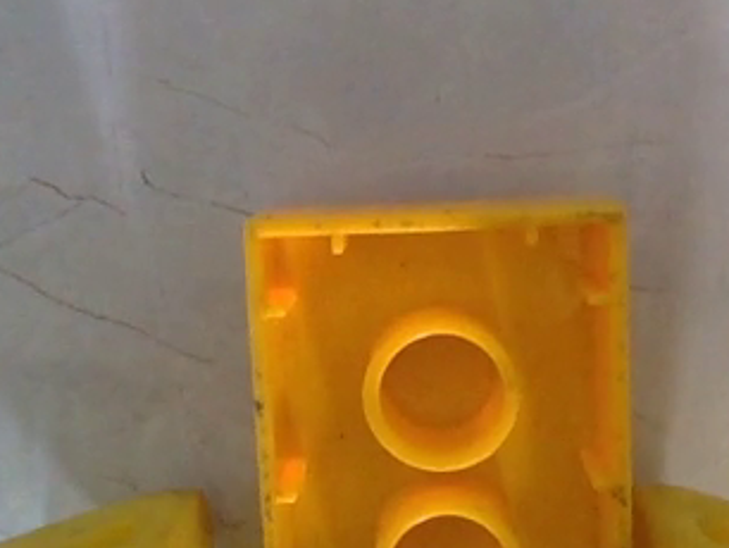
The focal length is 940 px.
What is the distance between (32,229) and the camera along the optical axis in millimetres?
93

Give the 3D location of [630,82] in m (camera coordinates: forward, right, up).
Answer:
(0.088, 0.026, 0.018)

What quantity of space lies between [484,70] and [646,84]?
0.62 inches

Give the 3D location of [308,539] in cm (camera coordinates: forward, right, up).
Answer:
(8.9, -0.5, -2.4)

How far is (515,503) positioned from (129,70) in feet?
0.179

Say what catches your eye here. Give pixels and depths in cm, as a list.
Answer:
- upside-down yellow plastic brick [441,396]: 8.5 cm

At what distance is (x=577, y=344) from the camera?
0.276 feet

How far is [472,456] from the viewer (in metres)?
0.082

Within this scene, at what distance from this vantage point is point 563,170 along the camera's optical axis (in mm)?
90

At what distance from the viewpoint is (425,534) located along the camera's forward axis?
0.088 metres

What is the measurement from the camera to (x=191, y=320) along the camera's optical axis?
0.308 ft

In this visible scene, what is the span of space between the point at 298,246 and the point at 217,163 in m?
0.013

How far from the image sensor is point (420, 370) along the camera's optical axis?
0.085m

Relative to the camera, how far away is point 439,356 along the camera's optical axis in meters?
0.085
